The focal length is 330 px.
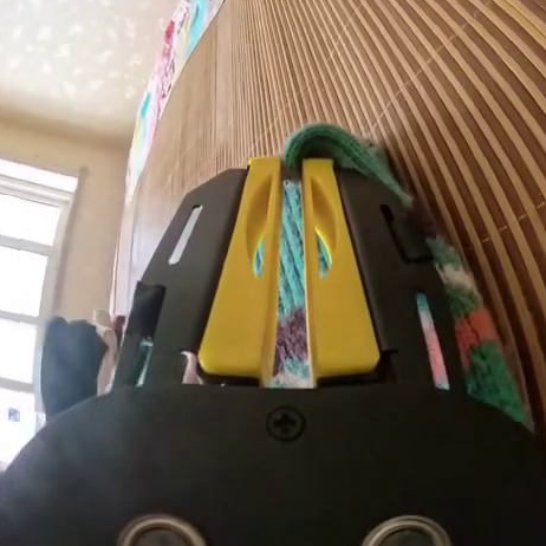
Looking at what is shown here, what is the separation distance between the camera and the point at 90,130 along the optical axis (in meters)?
2.410

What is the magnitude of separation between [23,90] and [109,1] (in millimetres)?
1108

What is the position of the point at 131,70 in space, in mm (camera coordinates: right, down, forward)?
(-1036, -1369, 1913)

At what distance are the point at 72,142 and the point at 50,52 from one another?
83.8 cm

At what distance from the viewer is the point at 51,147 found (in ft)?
7.398

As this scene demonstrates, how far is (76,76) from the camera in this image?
6.104 feet

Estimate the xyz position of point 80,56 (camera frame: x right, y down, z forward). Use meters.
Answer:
(-1.368, -1.386, 1.709)

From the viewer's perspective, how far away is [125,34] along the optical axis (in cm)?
162.5

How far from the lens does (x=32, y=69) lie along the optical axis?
171.0cm

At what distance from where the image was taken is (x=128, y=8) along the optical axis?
1449mm

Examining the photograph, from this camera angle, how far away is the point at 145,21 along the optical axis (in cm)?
156.2

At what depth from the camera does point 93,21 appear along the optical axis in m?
1.486

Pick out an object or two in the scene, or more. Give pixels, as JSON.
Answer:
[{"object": "sweater", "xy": [475, 329]}]
